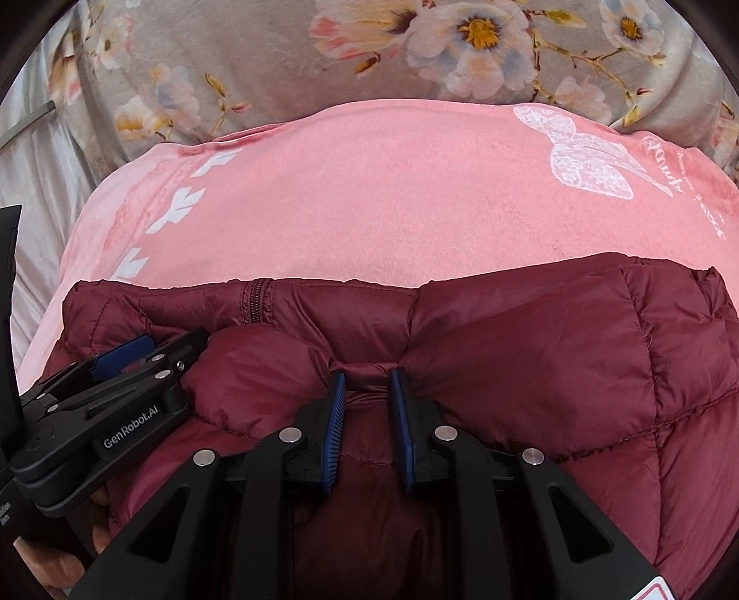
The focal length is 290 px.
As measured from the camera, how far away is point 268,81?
0.361 m

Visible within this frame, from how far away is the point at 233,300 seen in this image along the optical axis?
5.43 inches

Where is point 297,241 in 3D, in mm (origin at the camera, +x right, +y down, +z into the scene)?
(-62, -57, 230)

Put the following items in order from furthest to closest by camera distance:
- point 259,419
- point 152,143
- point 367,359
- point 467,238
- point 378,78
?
point 152,143 → point 378,78 → point 467,238 → point 367,359 → point 259,419

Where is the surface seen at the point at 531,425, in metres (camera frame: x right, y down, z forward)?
(0.050, 0.036, 0.074)

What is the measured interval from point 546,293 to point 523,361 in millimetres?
36

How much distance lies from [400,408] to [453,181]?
0.220 metres

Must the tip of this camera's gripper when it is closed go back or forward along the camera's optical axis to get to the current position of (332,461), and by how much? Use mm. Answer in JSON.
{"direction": "back", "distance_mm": 56}

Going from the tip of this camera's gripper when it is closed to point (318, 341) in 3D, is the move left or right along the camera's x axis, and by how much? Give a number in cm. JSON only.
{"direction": "left", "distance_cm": 2.5}

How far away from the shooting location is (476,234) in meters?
0.191

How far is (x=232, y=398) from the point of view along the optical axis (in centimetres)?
10.3

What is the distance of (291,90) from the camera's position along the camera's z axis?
382 mm

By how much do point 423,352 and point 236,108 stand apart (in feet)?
1.911

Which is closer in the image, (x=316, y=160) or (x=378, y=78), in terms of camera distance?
(x=316, y=160)

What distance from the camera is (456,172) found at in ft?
0.802

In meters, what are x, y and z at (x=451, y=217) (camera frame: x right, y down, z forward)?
(0.062, -0.072, 0.208)

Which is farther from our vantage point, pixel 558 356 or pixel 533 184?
pixel 533 184

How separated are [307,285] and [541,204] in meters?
0.203

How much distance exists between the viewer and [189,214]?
1.093ft

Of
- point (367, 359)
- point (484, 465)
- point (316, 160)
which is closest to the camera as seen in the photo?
point (484, 465)

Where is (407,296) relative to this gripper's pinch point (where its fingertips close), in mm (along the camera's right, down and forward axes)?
(15, -43, 1)

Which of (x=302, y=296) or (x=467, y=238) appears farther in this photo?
(x=467, y=238)

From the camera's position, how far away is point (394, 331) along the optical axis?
122 millimetres

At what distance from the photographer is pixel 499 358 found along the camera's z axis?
0.297 ft

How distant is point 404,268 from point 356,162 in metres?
0.179

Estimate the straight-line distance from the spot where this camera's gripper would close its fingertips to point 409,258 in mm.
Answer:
96

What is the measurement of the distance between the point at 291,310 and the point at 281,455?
7.6cm
